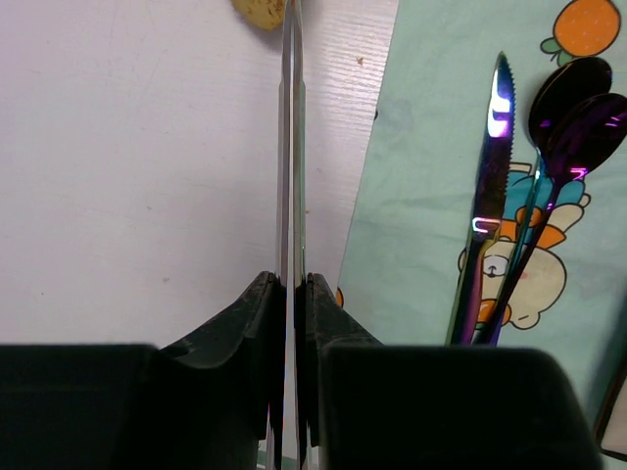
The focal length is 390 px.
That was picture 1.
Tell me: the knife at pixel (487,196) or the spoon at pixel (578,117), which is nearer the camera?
the spoon

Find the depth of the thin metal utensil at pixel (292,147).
0.262 metres

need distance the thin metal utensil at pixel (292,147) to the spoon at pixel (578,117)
0.172 metres

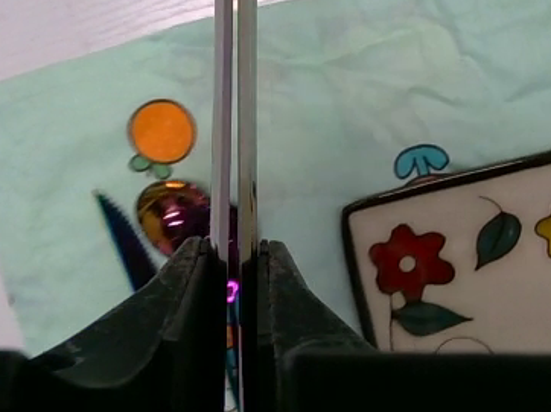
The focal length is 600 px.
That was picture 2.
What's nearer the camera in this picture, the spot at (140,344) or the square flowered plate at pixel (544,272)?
the spot at (140,344)

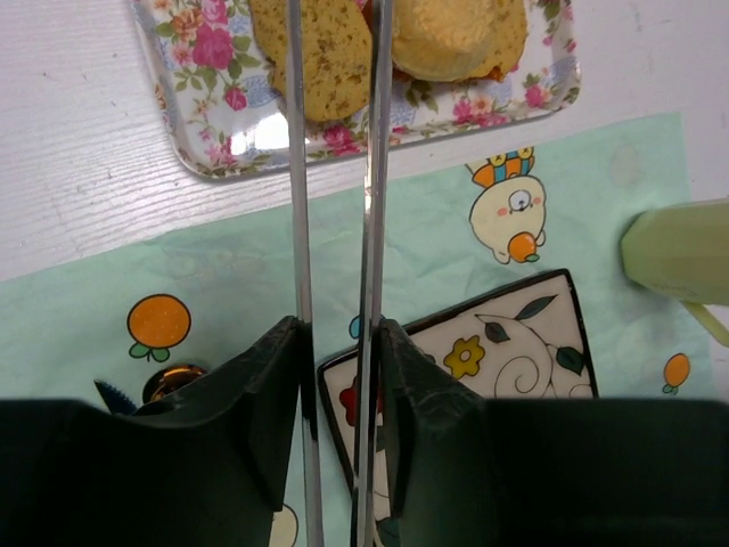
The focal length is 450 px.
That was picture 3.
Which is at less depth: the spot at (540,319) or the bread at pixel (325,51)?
the bread at pixel (325,51)

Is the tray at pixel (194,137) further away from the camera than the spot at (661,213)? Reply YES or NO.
NO

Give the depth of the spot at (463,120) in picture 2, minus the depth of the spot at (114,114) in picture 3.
0.046 metres

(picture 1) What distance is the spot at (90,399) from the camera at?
0.032 metres

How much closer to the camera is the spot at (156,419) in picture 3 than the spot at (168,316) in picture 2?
0.025 metres

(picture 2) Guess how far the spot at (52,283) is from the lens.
0.328 metres

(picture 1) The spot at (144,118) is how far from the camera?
0.271 metres

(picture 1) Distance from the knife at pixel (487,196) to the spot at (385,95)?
0.094 metres

